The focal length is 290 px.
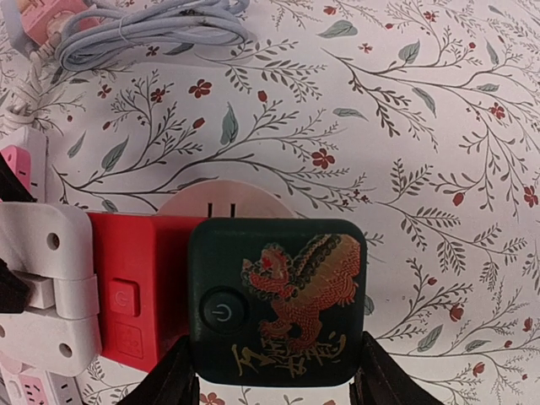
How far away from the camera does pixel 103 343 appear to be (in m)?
0.089

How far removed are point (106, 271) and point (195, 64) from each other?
176mm

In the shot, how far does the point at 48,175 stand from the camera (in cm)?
20.2

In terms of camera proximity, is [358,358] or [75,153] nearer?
[358,358]

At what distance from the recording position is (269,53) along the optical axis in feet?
0.662

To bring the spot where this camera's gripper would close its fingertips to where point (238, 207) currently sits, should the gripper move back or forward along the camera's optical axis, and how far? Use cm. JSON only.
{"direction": "forward", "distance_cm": 5.6}

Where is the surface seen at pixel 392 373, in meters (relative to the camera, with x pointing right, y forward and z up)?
(0.032, 0.063, -0.046)

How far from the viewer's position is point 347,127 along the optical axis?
188 millimetres

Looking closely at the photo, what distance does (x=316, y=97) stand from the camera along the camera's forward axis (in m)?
0.193

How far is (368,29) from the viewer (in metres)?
0.200

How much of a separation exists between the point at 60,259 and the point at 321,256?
0.085 metres

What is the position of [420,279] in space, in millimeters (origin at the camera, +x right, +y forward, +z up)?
(98, 168, -52)

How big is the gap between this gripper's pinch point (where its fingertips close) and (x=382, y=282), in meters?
0.104

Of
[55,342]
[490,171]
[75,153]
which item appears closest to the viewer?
[55,342]

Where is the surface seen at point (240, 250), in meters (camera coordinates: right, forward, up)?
(-0.009, 0.084, -0.015)

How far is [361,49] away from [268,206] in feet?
0.491

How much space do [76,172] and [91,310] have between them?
0.534 ft

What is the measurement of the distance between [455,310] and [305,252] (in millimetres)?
153

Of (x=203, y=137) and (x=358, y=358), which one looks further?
(x=203, y=137)

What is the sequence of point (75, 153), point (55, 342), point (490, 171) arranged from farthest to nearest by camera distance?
1. point (75, 153)
2. point (490, 171)
3. point (55, 342)

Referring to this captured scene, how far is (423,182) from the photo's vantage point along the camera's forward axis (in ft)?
0.582

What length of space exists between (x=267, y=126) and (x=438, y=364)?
207 millimetres

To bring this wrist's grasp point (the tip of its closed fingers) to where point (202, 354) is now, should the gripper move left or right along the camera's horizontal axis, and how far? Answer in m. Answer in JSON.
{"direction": "left", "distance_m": 0.023}

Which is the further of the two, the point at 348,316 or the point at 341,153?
the point at 341,153

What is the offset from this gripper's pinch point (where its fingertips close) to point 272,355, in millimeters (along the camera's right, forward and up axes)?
(-1, -14, 6)

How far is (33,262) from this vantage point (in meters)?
0.075

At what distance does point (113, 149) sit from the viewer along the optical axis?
0.199 metres
